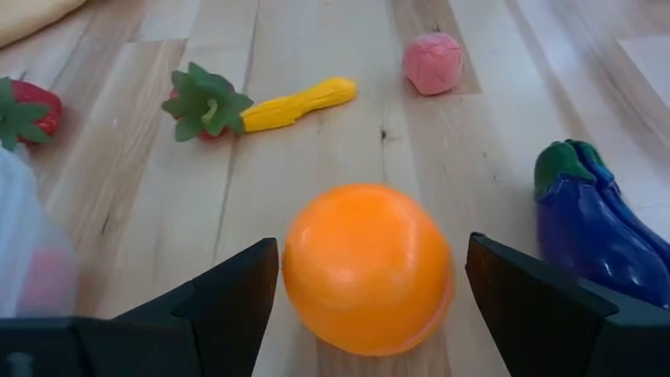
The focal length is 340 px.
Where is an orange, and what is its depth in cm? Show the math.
Position in the image: (369, 265)
Endpoints: (318, 196), (416, 344)
Size in the image = √((416 - 318)² + (344 - 196)²) = 178 px
Physical size ≈ 5.1 cm
Depth = focal length · physical size / size in the image = 340 · 5.1 / 178 = 9.7 cm
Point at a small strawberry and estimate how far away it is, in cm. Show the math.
Position in the image: (31, 106)
Endpoints: (30, 84), (30, 141)
Size in the image = 141 - 84 = 57 px
Physical size ≈ 3.1 cm
Depth = focal length · physical size / size in the image = 340 · 3.1 / 57 = 18.5 cm
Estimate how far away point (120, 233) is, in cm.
15.2
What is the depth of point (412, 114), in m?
0.18
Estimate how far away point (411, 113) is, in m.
0.18
